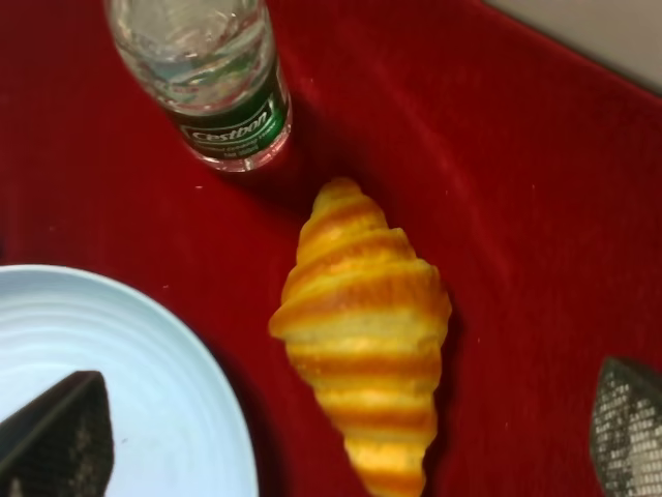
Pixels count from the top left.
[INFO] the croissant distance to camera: 10.6 inches
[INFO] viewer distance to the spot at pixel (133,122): 13.5 inches
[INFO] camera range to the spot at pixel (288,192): 13.2 inches
